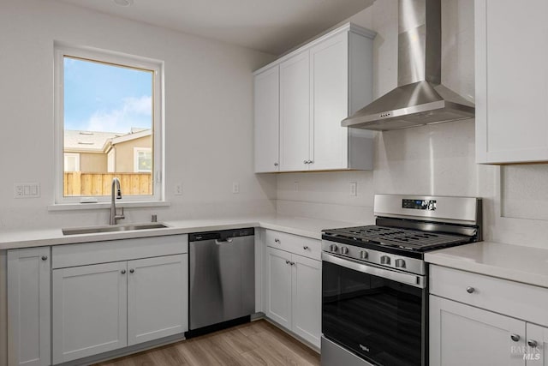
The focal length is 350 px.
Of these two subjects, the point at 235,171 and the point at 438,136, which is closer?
the point at 438,136

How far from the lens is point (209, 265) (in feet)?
8.96

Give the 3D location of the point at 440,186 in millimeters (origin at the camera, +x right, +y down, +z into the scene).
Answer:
(1069, 22, 2242)

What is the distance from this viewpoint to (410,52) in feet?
7.30

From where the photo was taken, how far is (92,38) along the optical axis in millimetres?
2816

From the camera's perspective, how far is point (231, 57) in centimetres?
352

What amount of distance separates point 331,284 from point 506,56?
1511 mm

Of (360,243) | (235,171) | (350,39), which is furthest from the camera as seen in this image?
(235,171)

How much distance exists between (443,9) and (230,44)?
2008 mm

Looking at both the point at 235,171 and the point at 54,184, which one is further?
the point at 235,171

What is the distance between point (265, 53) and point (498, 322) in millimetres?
3218

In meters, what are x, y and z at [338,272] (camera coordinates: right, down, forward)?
(0.39, 0.54, 2.10)

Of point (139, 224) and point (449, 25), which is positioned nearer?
point (449, 25)

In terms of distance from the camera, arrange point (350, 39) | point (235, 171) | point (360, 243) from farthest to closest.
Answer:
point (235, 171) > point (350, 39) > point (360, 243)

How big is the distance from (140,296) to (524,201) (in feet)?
8.03

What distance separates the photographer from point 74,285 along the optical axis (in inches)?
87.9

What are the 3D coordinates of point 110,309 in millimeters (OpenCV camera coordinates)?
(-1101, 845, 2346)

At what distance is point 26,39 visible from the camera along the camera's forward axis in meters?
2.57

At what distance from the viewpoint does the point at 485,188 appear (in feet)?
6.59

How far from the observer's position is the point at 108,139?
301 centimetres

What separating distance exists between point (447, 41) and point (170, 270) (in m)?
2.44

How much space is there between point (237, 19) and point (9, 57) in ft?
5.68

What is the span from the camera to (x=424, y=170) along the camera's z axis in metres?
2.35
